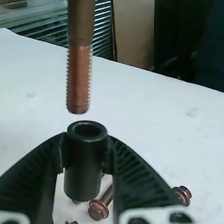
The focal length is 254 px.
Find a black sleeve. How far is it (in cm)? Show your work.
Position in the image: (86, 160)
Edges: (66, 157), (103, 166)
Size in pixels = sqrt((103 - 66)**2 + (166 - 157)**2) = 38 px
Real size ~ 1.9 cm
Distance from the camera = focal length * real size / size in pixels = 254 * 1.9 / 38 = 12.7 cm
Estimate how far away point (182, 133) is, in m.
0.364
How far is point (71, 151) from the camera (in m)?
0.121
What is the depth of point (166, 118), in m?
0.396
